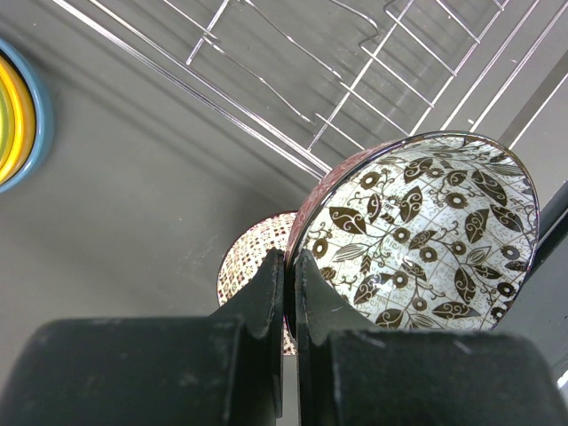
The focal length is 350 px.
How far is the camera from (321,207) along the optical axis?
119mm

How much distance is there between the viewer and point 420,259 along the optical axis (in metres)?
0.19

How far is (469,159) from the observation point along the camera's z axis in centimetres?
14.9

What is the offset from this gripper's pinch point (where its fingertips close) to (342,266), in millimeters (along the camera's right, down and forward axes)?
(27, 9, 34)

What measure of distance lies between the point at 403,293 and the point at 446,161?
2.92 inches

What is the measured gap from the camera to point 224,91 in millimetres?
275

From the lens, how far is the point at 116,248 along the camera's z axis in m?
0.29

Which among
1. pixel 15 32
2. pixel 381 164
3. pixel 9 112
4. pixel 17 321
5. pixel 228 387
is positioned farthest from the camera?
pixel 17 321

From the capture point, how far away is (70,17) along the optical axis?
0.822 ft

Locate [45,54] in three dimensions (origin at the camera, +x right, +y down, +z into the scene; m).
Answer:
(-0.180, -0.118, 0.254)

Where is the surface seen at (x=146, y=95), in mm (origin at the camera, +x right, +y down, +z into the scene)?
(-111, -92, 269)

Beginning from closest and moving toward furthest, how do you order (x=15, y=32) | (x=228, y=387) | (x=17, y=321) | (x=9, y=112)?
(x=228, y=387) → (x=9, y=112) → (x=15, y=32) → (x=17, y=321)

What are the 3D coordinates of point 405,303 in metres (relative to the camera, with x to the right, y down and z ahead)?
(0.062, 0.048, 0.185)

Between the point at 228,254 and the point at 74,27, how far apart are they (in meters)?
0.20

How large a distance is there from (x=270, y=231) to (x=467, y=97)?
0.21 m

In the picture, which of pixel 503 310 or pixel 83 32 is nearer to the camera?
pixel 503 310

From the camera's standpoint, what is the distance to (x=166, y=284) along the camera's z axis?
1.007 ft

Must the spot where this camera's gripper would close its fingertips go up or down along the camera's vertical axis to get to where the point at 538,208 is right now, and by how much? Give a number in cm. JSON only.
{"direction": "up", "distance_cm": 2.1}

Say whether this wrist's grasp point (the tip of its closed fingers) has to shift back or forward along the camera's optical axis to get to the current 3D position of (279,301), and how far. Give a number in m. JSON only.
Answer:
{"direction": "back", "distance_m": 0.059}

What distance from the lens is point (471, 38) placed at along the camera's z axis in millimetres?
290

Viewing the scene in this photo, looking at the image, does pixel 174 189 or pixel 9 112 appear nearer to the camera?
pixel 9 112

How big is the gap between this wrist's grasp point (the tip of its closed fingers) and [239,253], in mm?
100

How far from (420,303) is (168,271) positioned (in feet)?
0.70

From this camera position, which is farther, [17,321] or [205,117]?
[17,321]

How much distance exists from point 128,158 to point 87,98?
53 mm

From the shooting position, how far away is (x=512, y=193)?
0.15 m
